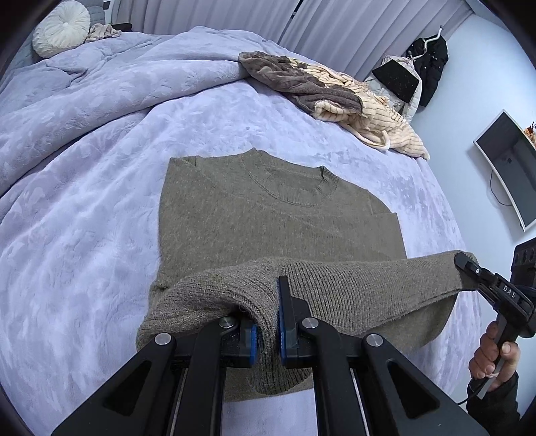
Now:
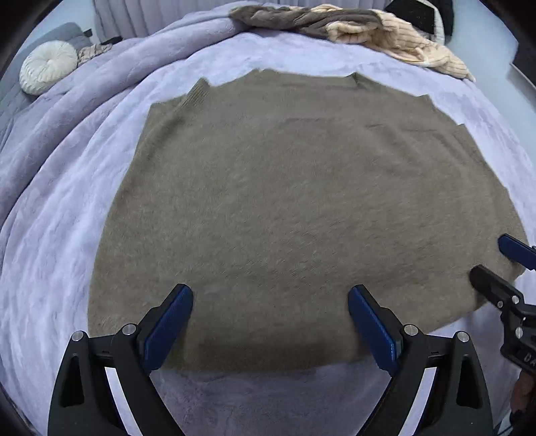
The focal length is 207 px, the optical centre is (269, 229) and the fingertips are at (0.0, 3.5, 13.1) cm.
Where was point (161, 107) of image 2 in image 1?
[179, 164]
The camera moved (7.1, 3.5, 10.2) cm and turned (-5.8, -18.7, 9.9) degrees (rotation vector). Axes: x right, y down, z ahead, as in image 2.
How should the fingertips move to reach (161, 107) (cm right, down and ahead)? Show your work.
Same point in image 1: (179, 164)
Lens distortion: too large to triangulate
Depth by eye: about 19.1 cm
Right of the camera: about -12.8 cm
Down from the camera: about -14.5 cm
From the fingertips = (right, down, depth) - fingertips = (-12.8, -14.5, 19.1) - (0.0, 3.5, 13.1) = (-12.8, -18.0, 6.0) cm
Is that point where the fingertips would close? no
